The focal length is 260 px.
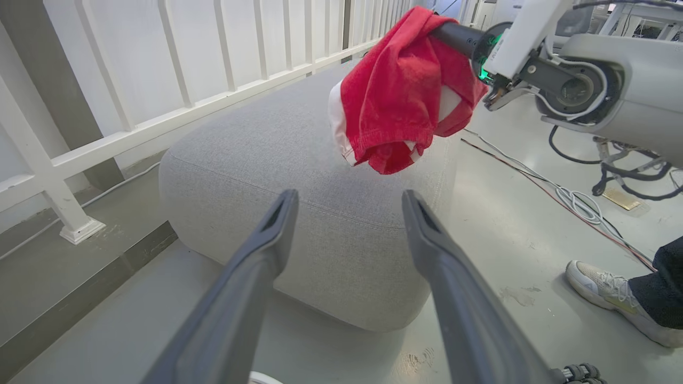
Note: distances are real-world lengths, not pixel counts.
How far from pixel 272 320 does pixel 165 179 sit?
0.357 meters

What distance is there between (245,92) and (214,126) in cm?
52.0

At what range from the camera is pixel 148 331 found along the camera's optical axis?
0.506m

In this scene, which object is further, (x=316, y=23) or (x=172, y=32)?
(x=316, y=23)

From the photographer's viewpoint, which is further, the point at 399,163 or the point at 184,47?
the point at 184,47

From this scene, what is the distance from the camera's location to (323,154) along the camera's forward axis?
0.441m

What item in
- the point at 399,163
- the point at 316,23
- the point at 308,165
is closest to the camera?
the point at 399,163

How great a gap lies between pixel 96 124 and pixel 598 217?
168.8cm

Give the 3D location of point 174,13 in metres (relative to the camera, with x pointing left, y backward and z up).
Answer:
(0.565, -0.852, 0.583)

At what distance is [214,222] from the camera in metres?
0.447

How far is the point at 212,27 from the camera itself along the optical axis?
1.004 m

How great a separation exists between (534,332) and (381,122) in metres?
0.649

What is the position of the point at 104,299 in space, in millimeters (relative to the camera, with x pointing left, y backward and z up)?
(519, -543, -253)

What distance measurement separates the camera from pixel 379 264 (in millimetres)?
363

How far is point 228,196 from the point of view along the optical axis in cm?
41.8

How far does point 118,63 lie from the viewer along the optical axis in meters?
0.754

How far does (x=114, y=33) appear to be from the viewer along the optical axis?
72.1 cm

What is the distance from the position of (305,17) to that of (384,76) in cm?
128.0

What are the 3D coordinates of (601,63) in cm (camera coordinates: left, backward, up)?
(-17.9, -16.8, 8.3)

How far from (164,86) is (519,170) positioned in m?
1.484

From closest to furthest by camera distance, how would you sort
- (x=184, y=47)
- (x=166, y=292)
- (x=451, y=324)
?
(x=451, y=324), (x=166, y=292), (x=184, y=47)

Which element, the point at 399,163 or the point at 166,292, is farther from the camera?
the point at 166,292

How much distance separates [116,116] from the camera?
774 millimetres
